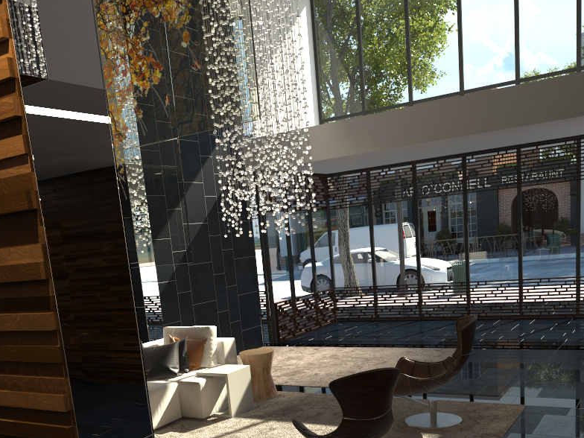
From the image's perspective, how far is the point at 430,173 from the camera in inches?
460

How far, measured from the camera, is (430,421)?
5.48 m

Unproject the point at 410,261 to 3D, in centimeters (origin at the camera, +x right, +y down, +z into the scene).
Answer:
(215, 77, 1187)

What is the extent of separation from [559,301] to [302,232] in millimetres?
4471

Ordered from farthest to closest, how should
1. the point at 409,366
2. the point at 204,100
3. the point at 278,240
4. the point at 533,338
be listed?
the point at 278,240 > the point at 533,338 > the point at 409,366 > the point at 204,100

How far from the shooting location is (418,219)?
1180cm

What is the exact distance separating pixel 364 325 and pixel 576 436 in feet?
22.7

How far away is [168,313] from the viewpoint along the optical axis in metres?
8.50

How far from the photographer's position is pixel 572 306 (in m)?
10.5

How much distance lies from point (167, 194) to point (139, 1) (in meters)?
0.84

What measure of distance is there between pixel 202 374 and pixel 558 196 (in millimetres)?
6933

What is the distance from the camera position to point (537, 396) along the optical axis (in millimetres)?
6061

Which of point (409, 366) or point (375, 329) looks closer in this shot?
point (409, 366)

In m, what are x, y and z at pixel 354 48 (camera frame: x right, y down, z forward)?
(1.09, -2.89, 12.38)

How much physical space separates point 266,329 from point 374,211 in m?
3.20

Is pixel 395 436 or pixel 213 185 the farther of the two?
pixel 213 185

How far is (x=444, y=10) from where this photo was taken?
11580mm

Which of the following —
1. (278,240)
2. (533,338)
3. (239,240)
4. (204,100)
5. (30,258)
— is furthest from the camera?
(278,240)

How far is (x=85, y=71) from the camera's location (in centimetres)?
197

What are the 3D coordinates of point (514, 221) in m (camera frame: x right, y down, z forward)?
(3.65, 0.07, 10.98)

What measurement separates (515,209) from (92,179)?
998cm

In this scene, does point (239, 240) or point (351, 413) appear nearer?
point (351, 413)

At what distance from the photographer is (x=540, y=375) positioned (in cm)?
691
